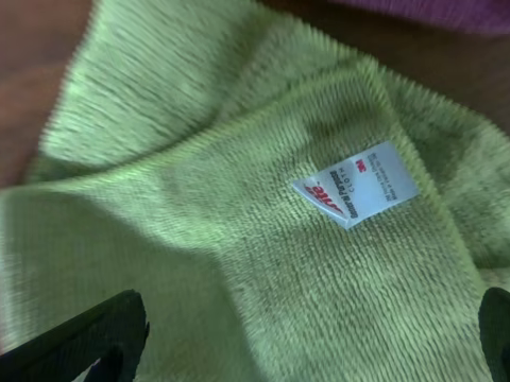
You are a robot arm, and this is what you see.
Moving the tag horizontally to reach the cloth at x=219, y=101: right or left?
left
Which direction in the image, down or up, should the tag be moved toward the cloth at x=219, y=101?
up
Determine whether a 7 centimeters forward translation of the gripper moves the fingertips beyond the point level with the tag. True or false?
true
